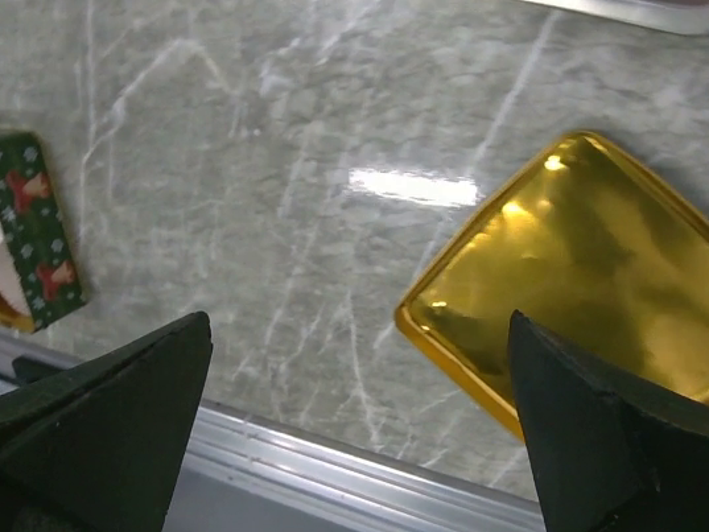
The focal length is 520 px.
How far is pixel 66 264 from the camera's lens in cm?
47.8

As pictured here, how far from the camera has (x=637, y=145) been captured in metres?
0.262

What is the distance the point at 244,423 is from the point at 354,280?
0.665 feet

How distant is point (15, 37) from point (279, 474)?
0.428m

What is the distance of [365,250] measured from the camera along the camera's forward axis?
0.355 metres

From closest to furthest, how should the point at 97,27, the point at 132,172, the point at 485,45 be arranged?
the point at 485,45 → the point at 97,27 → the point at 132,172

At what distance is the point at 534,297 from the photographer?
0.317 meters

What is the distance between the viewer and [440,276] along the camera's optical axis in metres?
0.335

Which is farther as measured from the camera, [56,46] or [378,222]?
[56,46]

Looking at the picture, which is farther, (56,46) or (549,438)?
(56,46)

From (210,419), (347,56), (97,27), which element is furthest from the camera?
(210,419)

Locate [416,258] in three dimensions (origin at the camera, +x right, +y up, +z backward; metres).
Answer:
(0.041, 0.005, -0.341)

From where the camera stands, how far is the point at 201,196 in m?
0.395

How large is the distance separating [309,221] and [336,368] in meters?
0.122

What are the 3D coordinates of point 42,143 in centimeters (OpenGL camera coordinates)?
(-26.2, 10.3, -44.2)

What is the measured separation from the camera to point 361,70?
0.306 m

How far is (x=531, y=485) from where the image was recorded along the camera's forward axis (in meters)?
0.378

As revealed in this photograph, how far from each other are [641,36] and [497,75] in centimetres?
7.1

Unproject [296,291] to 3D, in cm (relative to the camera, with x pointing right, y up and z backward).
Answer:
(-4.3, -1.9, -39.4)

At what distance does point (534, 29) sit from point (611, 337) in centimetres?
18.2

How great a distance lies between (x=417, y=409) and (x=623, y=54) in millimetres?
272

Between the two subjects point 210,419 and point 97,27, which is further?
point 210,419

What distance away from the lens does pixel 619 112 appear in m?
0.260
